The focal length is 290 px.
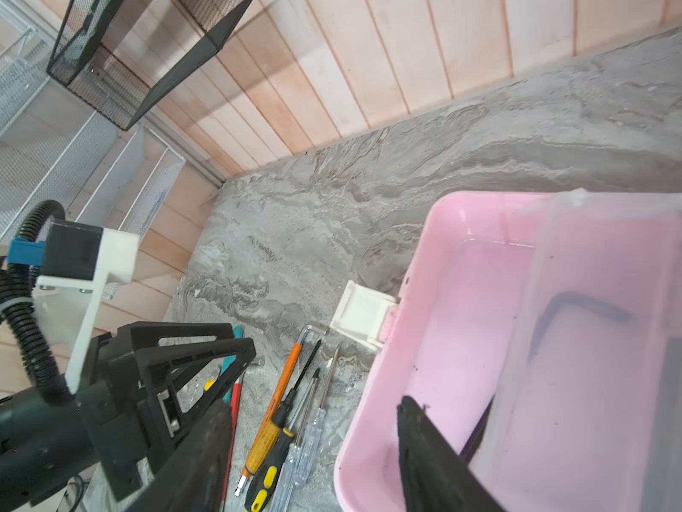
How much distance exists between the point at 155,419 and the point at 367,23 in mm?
496

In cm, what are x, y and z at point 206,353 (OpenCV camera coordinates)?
(-9.2, 6.2, 18.5)

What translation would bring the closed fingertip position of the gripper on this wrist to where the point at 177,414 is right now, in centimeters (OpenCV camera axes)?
(-9.1, 4.5, 7.7)

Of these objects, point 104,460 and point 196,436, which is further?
point 104,460

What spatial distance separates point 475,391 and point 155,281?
2.370 ft

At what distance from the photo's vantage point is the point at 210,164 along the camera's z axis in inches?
30.09

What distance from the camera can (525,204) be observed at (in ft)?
0.836

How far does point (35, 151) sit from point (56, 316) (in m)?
0.578

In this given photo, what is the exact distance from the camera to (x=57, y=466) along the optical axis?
0.464 ft

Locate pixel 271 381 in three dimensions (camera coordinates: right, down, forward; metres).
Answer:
(-0.099, 0.162, 0.391)

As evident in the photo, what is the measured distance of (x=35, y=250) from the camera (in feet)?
0.475

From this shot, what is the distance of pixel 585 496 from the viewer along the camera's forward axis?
8.48 inches

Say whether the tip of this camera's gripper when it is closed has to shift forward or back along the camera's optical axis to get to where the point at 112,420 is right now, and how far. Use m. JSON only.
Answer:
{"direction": "forward", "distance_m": 0.046}

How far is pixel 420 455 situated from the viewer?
0.255 feet

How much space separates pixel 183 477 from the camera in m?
0.060

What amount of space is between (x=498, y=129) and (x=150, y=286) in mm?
769

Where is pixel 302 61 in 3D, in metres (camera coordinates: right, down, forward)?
(-0.068, -0.309, 0.476)

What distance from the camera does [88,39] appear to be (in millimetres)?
364

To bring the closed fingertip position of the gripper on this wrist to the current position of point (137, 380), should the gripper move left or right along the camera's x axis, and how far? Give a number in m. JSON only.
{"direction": "left", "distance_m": 0.111}

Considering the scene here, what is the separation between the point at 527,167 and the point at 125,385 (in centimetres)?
41.2

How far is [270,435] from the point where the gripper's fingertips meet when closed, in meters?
0.293

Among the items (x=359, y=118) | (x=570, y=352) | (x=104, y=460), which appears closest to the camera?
(x=104, y=460)

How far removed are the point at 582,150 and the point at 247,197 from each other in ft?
1.894

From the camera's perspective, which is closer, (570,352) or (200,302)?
(570,352)

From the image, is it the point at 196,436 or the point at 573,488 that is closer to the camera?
the point at 196,436

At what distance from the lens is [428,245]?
29.0cm

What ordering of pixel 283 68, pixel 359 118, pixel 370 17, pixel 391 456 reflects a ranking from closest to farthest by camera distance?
pixel 391 456 < pixel 370 17 < pixel 283 68 < pixel 359 118
